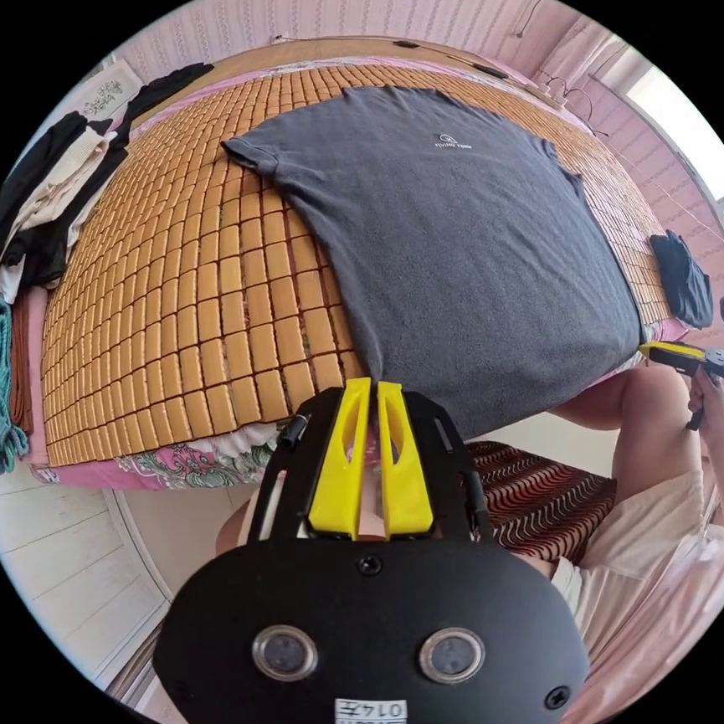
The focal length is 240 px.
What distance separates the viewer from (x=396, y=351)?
237mm

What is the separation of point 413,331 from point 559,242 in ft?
1.047

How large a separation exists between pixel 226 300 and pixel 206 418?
5.19 inches

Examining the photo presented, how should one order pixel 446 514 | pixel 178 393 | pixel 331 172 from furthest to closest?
pixel 331 172, pixel 178 393, pixel 446 514

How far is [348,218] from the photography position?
0.261 metres

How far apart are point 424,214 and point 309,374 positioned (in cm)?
24.4

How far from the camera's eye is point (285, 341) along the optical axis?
0.237 meters

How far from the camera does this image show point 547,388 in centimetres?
24.6

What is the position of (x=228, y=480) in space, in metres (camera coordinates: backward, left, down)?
(-0.244, 0.168, 0.143)

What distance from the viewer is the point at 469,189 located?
28.1 cm

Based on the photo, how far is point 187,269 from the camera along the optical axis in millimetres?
245

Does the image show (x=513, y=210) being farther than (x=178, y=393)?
Yes

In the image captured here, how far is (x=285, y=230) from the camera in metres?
0.261

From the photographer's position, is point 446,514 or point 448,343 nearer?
point 446,514

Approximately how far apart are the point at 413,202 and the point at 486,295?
15.6cm

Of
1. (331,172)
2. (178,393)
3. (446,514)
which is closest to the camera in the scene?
(446,514)

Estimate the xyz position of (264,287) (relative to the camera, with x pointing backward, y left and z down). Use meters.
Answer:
(-0.248, 0.109, -0.084)

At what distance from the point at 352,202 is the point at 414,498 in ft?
1.053

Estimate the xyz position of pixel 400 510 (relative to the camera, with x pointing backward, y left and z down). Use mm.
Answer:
(-60, -11, 44)

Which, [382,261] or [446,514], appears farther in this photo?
[382,261]

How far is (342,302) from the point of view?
0.241 meters

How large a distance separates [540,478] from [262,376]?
597 millimetres

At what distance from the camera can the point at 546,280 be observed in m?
0.260
